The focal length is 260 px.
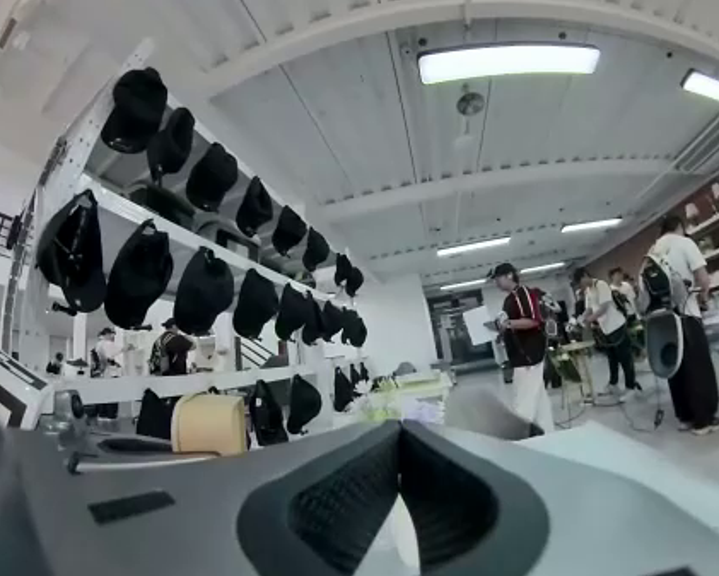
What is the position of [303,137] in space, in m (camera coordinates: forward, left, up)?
(2.081, 0.517, 1.299)

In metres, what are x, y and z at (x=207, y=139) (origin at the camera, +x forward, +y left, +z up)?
(0.819, 0.563, 0.532)

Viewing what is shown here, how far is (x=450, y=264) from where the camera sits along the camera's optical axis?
4534 millimetres

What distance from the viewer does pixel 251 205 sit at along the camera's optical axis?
3.128ft

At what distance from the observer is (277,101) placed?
66.71 inches

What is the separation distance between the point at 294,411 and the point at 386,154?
2.330 metres

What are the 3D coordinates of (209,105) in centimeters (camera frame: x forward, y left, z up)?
(153.1, 110.3, 128.3)

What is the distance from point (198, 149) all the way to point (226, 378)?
0.820 m

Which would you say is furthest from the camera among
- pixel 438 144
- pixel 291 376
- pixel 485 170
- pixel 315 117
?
pixel 485 170

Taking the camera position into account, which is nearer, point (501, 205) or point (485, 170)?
point (485, 170)

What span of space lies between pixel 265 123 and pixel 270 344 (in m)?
4.558

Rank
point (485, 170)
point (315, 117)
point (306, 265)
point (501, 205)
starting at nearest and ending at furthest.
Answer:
point (306, 265) → point (315, 117) → point (485, 170) → point (501, 205)

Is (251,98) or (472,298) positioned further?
(472,298)

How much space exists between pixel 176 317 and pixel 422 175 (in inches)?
107.07

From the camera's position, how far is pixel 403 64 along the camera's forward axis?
1447mm

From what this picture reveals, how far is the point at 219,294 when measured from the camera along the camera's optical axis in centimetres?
69.1

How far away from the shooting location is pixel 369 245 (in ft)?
14.390

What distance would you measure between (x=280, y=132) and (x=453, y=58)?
57.73 inches

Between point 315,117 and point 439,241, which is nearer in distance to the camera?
point 315,117

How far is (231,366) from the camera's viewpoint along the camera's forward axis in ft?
12.235

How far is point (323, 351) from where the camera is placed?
240.4 cm

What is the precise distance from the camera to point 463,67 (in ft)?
3.744

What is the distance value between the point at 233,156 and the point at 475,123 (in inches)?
83.27
